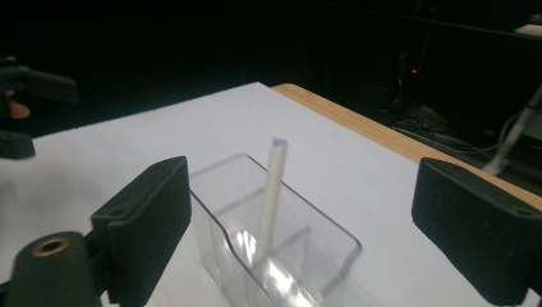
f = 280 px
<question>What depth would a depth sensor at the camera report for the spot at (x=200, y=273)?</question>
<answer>26.3 centimeters</answer>
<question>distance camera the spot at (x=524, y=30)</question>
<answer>101.5 centimeters</answer>
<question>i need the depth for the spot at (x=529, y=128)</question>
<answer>138.4 centimeters</answer>
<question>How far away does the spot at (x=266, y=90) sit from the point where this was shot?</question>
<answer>64.5 centimeters</answer>
